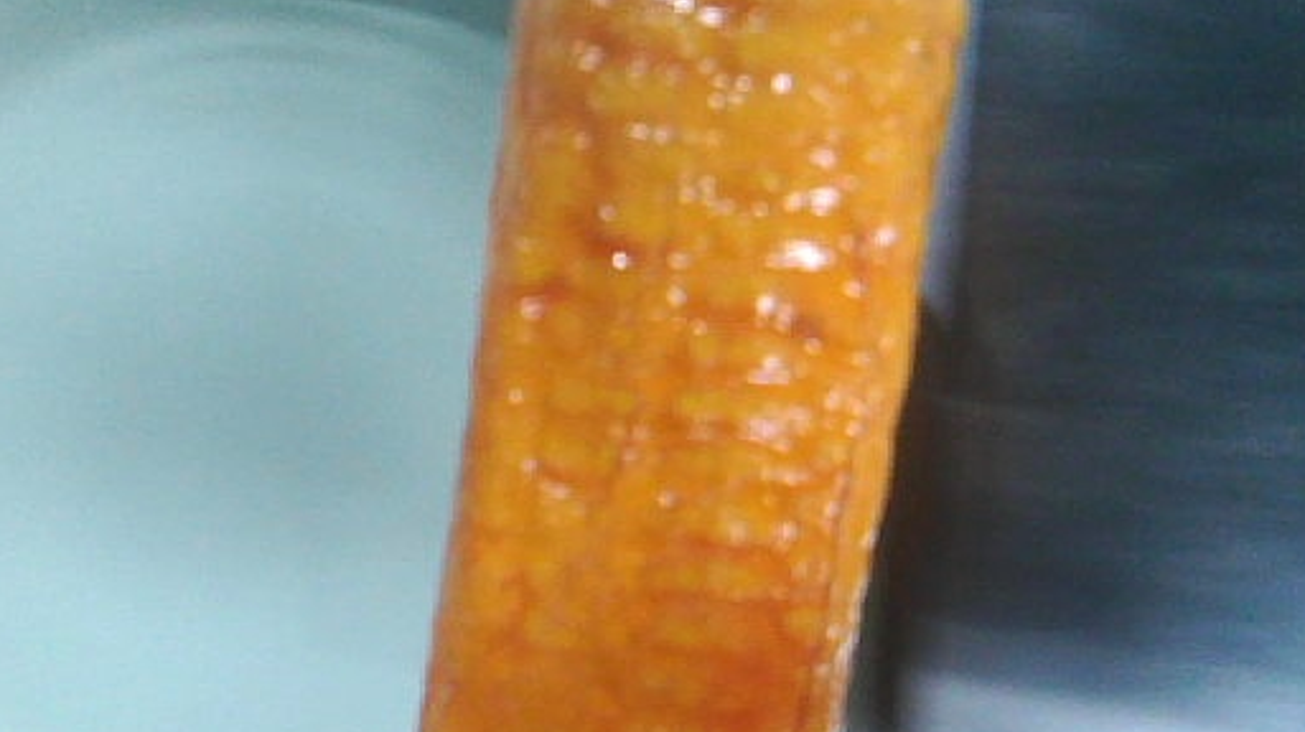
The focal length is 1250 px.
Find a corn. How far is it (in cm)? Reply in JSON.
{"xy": [688, 537], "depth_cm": 9.5}
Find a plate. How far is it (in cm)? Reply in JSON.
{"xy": [80, 461], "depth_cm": 21.9}
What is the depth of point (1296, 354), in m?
0.153
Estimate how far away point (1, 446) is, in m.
0.221
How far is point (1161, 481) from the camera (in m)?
0.157
